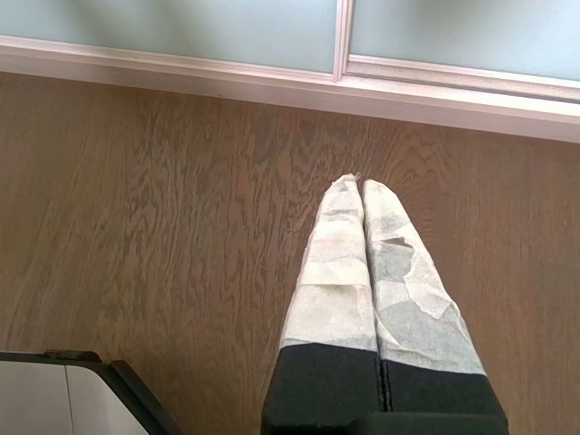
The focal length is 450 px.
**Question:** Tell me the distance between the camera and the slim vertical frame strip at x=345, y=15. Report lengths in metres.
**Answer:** Its depth is about 0.583 meters.

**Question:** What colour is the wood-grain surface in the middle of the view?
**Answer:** It is brown.

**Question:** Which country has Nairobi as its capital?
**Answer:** Nairobi is the capital of Kenya.

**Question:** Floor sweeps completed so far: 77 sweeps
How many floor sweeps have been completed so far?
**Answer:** So far, 77 sweeps have been completed.

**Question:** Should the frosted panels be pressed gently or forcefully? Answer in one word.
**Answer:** Gently

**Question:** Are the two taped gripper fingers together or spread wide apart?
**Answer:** They are close together, with only a narrow gap between them.

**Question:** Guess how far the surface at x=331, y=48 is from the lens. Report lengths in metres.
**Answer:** That's 0.653 meters.

